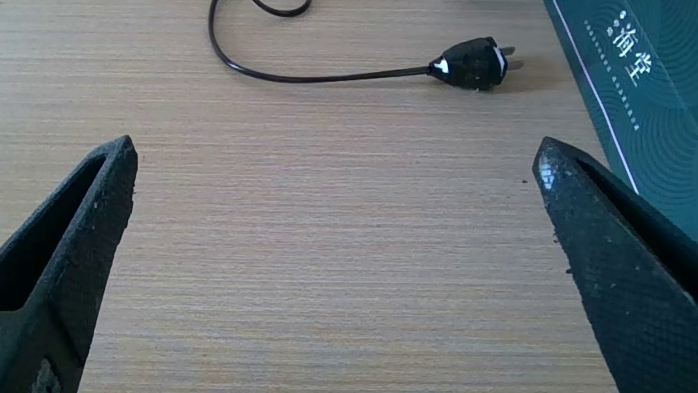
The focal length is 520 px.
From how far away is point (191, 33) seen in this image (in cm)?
34.8

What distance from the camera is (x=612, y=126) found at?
33.2 cm

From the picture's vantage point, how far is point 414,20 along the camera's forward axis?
14.80 inches

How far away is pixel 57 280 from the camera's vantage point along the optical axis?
0.074m

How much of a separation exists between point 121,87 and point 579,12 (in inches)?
12.09

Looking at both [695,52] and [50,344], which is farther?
[695,52]

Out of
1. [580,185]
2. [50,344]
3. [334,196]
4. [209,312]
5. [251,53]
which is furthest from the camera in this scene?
[251,53]

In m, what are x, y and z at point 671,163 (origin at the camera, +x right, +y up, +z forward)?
(0.167, 0.018, 0.287)

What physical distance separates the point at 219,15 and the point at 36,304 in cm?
32.8

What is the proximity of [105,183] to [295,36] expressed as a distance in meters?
0.284

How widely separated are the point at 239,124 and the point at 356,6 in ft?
0.447

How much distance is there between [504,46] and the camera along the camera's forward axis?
0.372 meters

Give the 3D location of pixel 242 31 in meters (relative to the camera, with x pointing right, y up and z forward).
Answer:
(-0.075, 0.116, 0.354)

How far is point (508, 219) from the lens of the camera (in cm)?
29.9

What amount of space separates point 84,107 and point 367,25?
199 mm

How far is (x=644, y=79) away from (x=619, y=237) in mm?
251

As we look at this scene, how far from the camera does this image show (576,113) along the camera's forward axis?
0.350 meters

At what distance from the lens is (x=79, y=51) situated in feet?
1.082

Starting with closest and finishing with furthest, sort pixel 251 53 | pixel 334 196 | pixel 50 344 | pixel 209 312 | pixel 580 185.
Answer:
pixel 50 344, pixel 580 185, pixel 209 312, pixel 334 196, pixel 251 53

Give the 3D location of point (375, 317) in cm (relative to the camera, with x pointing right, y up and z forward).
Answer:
(1.2, -5.9, 26.1)

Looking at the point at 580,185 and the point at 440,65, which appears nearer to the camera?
the point at 580,185

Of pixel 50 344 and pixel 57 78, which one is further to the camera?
pixel 57 78

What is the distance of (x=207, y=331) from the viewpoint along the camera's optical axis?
0.246 m
